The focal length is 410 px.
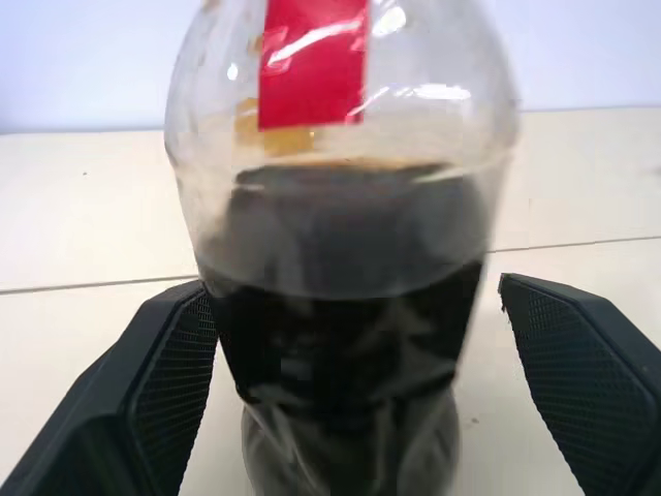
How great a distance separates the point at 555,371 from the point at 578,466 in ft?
0.054

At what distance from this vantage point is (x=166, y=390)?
0.218ft

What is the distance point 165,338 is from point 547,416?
74 millimetres

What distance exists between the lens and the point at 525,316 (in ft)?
0.301

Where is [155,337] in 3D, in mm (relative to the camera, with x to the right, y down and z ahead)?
(-30, 14, 67)

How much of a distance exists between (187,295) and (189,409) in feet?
0.070

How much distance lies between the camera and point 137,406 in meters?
0.059

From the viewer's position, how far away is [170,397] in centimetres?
6.7

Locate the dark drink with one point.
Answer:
(341,331)

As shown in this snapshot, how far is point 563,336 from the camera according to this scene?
0.077 m

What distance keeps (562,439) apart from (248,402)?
0.064 meters

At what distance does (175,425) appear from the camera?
2.67 inches

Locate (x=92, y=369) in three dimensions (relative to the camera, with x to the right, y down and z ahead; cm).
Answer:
(-3.8, 1.8, 6.3)

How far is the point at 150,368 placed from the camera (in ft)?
0.207

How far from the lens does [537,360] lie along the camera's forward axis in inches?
3.37
